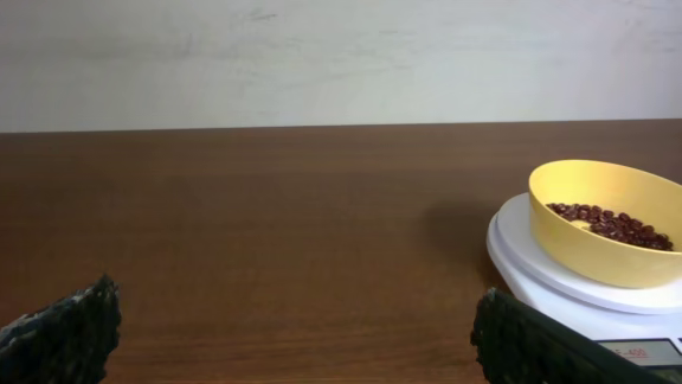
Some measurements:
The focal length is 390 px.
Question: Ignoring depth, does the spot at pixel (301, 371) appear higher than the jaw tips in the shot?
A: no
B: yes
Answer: A: no

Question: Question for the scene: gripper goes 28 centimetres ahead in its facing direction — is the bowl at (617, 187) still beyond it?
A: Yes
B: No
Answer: B: No

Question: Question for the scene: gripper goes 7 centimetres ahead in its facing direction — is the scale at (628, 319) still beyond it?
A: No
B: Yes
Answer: B: Yes

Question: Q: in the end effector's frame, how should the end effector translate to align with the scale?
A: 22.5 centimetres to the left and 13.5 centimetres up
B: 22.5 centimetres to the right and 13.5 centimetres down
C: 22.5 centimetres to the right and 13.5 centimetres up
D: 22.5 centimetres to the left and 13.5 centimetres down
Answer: B: 22.5 centimetres to the right and 13.5 centimetres down

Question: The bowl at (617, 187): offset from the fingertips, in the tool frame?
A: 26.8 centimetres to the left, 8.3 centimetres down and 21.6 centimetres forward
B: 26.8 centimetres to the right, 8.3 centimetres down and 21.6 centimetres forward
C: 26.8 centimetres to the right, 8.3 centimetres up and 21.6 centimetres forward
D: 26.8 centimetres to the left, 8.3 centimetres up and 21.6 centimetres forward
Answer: B: 26.8 centimetres to the right, 8.3 centimetres down and 21.6 centimetres forward

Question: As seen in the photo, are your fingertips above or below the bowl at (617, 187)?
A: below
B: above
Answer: A: below

